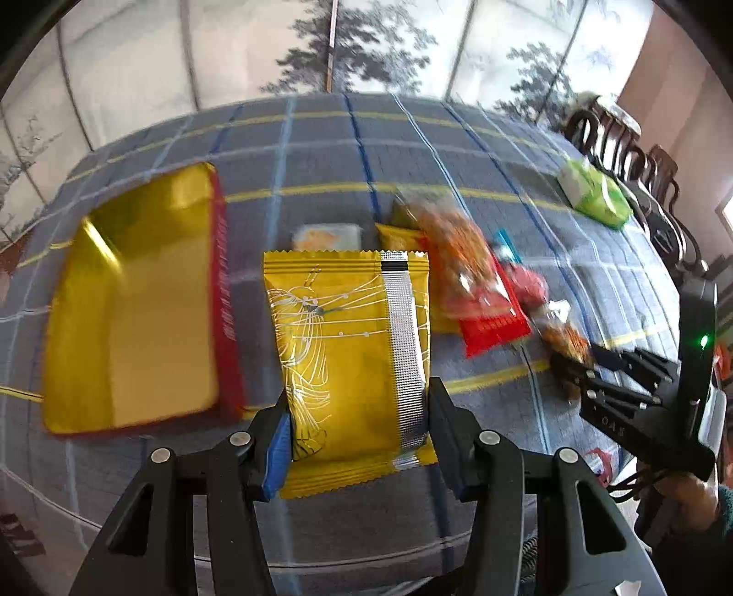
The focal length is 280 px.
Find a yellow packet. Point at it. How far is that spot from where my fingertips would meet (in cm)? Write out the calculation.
Where the fingertips would meet: pixel (364, 385), depth ≈ 13.1 cm
Yellow packet: pixel (349, 313), depth ≈ 10.7 cm
Ahead = object depth − fingertip depth = 10.7 − 13.1 = -2.4 cm
Right of the fingertips ≈ -0.6 cm
Down from the fingertips ≈ -3.4 cm
Straight-line distance = √(ahead² + right² + down²) = √((-2.4)² + (-0.6)² + (-3.4)²) = 4.2 cm
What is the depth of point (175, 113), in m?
0.66
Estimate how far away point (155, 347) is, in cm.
17.8
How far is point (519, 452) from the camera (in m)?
0.07
